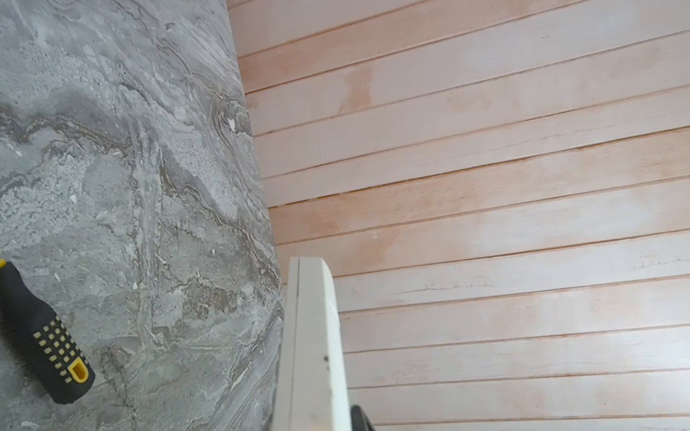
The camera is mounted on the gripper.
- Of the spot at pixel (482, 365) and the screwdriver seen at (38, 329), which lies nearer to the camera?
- The screwdriver seen at (38, 329) is the nearer one.
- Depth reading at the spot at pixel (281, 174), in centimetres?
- The camera is 72.2 cm from the spot at pixel (281, 174).
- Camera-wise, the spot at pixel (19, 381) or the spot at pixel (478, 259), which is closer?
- The spot at pixel (19, 381) sits closer.
